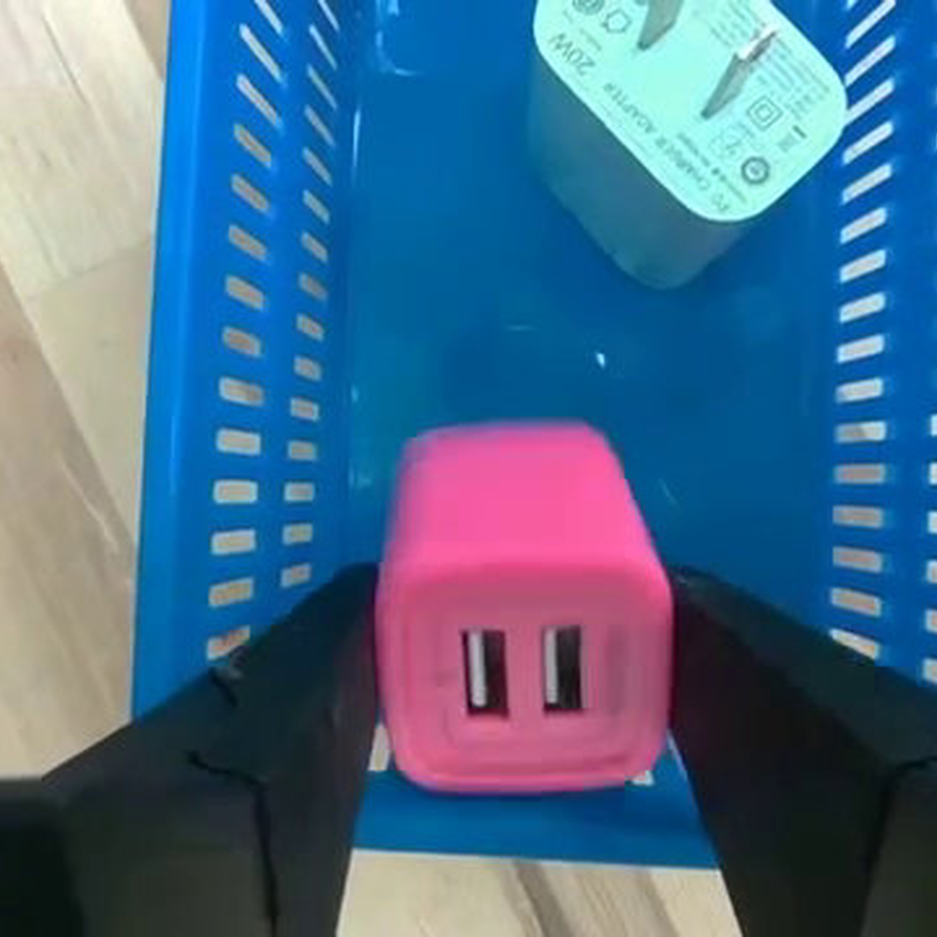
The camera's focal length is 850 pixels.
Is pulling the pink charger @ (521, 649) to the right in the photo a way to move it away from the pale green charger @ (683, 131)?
no
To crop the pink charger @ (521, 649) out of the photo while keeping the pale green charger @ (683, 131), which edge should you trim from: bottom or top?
bottom
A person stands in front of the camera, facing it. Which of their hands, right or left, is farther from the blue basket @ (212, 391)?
left
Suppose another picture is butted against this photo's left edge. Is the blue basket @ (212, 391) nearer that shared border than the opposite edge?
yes
